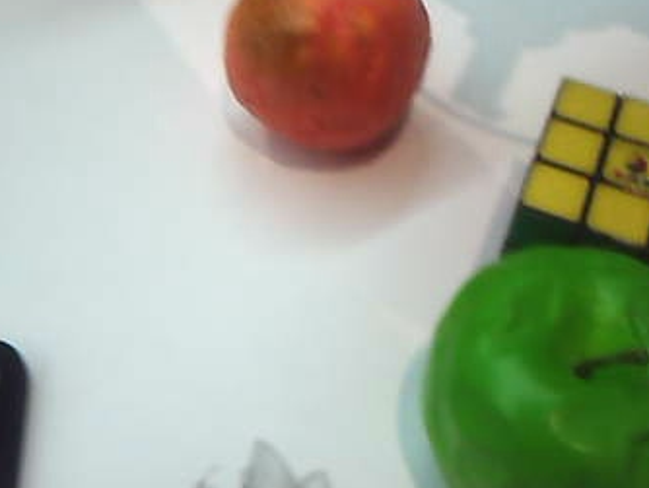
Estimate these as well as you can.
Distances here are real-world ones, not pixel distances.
Operator: Please determine how far apart pixel 10,422 and pixel 49,32 are.
Robot: 175 mm
Operator: From pixel 216,2, how far is pixel 109,115?
Robot: 76 mm
Operator: Compare the depth of pixel 109,115 and pixel 372,411; which is closer to the camera?
Robot: Pixel 372,411
Operator: how far away is pixel 636,347 from the camera in this shot
Robot: 215 mm
Operator: How far into the scene is pixel 216,2, counting from the camera?
Robot: 379 mm
Operator: Find the distance between pixel 49,32 and the camera.
Robot: 366 mm
Operator: Quick one: depth of pixel 286,168?
Robot: 331 mm
